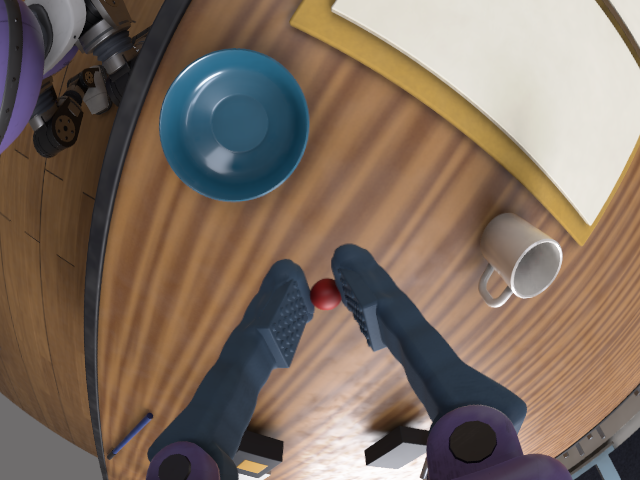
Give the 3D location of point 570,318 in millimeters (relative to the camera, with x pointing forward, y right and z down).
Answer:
(430, 472, 148)

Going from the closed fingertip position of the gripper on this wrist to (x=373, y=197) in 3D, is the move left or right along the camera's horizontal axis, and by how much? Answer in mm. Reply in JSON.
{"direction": "right", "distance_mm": 58}

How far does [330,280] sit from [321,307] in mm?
12

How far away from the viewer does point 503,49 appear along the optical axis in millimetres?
235

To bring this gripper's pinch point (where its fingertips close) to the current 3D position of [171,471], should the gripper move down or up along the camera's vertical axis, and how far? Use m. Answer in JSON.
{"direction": "down", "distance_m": 0.035}

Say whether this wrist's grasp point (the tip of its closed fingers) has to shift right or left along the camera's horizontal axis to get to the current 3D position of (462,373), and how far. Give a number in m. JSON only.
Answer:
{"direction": "right", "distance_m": 0.032}

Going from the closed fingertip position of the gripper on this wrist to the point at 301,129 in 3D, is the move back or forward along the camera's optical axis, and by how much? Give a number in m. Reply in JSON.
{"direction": "forward", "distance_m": 0.131}

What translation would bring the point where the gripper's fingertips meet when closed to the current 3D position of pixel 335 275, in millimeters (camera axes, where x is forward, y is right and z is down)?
(-11, 5, -3)

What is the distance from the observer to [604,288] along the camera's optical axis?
405 mm

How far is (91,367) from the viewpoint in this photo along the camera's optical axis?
461 millimetres

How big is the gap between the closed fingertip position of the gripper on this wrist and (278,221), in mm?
217

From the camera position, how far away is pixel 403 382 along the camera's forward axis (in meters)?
0.470

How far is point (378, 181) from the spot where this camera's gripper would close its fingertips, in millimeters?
215

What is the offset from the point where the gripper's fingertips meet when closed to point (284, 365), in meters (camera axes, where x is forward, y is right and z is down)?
(-0.030, -0.014, 0.028)

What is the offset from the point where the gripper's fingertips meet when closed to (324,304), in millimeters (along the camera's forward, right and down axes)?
(-9, 1, 9)

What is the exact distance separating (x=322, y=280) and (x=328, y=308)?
0.012 meters

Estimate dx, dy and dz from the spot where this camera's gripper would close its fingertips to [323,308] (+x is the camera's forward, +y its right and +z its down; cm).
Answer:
(-0.7, 0.0, 1.1)

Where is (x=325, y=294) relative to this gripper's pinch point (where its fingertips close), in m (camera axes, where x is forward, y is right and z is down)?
(-0.010, 0.001, 0.005)

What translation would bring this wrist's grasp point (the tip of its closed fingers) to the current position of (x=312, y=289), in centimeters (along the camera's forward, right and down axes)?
(-0.7, -0.4, 0.3)

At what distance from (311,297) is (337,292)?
0.44 inches
